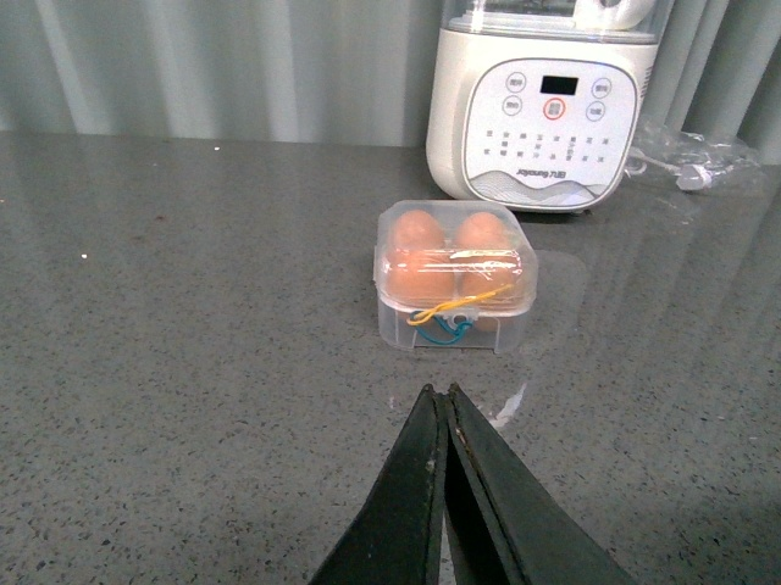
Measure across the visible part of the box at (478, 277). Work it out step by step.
Physical size ≈ 9.7 cm
Edges: (375, 277), (536, 277)
Apparent size = 536 - 375 = 161 px
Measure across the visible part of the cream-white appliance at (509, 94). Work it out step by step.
Physical size ≈ 18.7 cm
Edges: (434, 85), (638, 110)
Apparent size = √((638 - 434)² + (110 - 85)²) = 206 px
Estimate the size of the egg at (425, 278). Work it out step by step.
Physical size ≈ 4.1 cm
Edges: (386, 278), (454, 278)
Apparent size = 454 - 386 = 68 px
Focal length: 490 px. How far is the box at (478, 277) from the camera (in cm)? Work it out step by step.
Depth = focal length · physical size / apparent size = 490 · 9.7 / 161 = 29.5 cm
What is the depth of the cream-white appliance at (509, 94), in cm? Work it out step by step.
Depth = focal length · physical size / apparent size = 490 · 18.7 / 206 = 44.5 cm
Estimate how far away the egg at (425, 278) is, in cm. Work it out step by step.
Depth = focal length · physical size / apparent size = 490 · 4.1 / 68 = 29.5 cm
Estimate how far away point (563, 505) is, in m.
0.22
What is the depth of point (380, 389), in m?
0.28
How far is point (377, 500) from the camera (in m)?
0.07
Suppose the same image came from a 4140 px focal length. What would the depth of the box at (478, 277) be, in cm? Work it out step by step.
Depth = focal length · physical size / apparent size = 4140 · 9.7 / 161 = 249.4 cm
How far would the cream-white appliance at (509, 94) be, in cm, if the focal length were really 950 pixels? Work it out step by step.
Depth = focal length · physical size / apparent size = 950 · 18.7 / 206 = 86.2 cm
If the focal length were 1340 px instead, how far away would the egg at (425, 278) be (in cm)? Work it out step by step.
Depth = focal length · physical size / apparent size = 1340 · 4.1 / 68 = 80.8 cm
